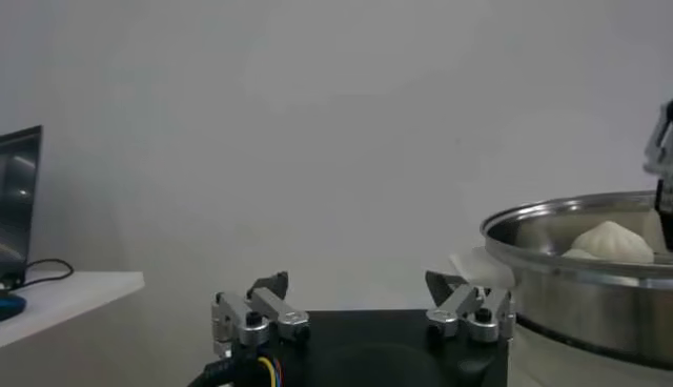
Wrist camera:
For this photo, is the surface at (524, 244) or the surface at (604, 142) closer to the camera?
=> the surface at (524, 244)
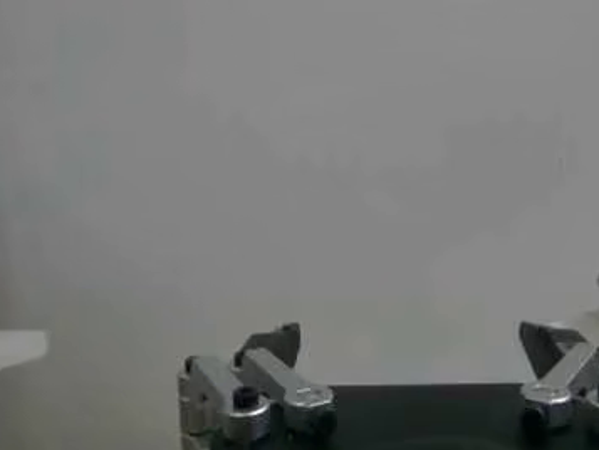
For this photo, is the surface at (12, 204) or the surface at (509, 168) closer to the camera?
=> the surface at (509, 168)
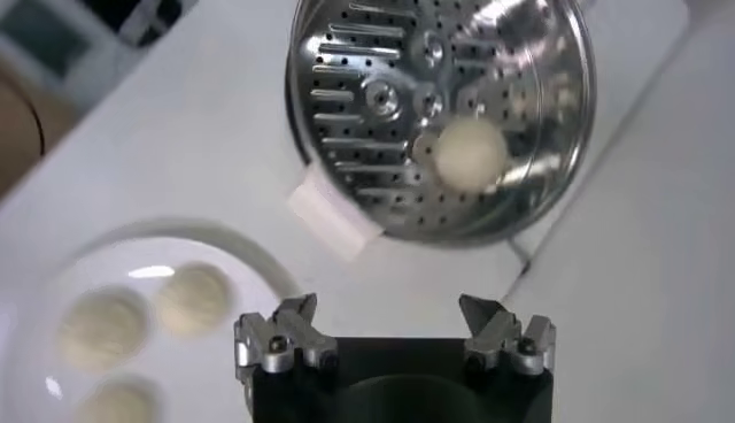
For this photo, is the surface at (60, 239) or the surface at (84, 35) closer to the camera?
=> the surface at (60, 239)
